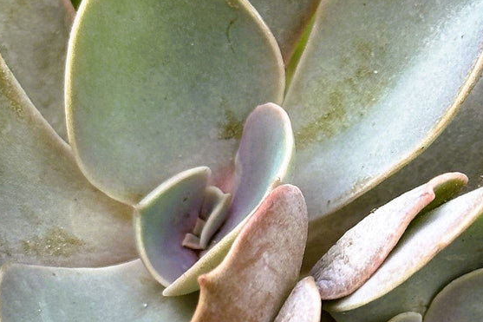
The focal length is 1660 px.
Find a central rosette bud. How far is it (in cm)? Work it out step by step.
Position in the image: (211, 205)
Opposite edges: (151, 272), (289, 120)
Span in pixels = √((289 - 151)² + (272 - 120)²) = 205 px
Actual span ≈ 2.2 cm
Depth = focal length × actual span / span in pixels = 1660 × 2.2 / 205 = 17.8 cm
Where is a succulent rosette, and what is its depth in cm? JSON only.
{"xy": [291, 292], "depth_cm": 16.0}
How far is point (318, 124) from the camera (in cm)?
17.7
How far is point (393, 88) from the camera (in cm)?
17.3
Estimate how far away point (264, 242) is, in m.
0.152
